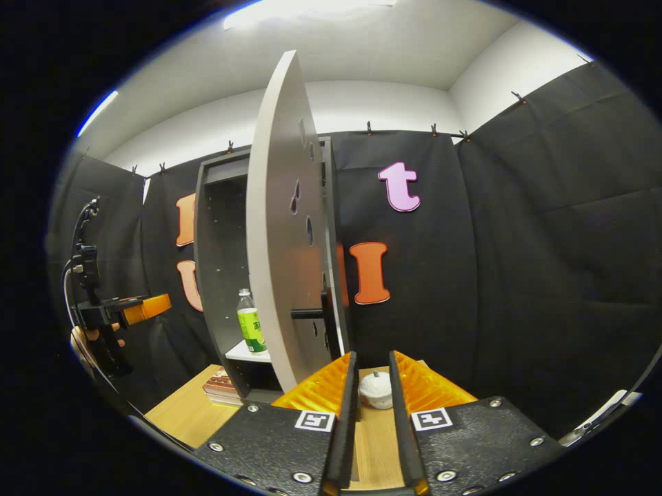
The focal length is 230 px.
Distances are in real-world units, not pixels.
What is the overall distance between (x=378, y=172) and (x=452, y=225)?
0.223m

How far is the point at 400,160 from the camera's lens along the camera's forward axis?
0.466 metres

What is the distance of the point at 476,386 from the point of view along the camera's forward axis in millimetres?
394

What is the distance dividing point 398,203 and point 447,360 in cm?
46.6

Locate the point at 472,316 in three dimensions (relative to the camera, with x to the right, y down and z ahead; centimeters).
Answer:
(34.2, 19.5, 43.1)

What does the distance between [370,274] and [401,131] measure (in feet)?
1.377

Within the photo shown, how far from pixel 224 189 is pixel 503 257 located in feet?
1.797

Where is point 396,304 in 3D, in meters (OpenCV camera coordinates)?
(0.142, 0.143, 0.451)

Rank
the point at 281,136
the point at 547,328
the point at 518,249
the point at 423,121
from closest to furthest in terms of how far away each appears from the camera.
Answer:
the point at 281,136 < the point at 547,328 < the point at 518,249 < the point at 423,121

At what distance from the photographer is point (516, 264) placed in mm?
320

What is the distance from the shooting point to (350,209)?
46.4cm

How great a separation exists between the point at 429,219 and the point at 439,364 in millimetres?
419

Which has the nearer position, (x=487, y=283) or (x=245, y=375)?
(x=245, y=375)

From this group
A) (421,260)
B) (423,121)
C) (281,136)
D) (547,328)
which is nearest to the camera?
(281,136)

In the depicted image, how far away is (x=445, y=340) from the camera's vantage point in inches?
17.10

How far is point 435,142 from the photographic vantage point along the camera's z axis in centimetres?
46.6

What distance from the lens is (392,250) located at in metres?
0.457

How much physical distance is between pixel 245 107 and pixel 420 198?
0.983 meters

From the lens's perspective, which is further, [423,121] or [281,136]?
[423,121]

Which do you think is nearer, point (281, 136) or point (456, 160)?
point (281, 136)

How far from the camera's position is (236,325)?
0.966ft

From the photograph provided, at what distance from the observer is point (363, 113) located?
74.3 centimetres

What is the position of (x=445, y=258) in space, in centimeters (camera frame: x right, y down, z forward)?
(25.8, 2.7, 44.8)
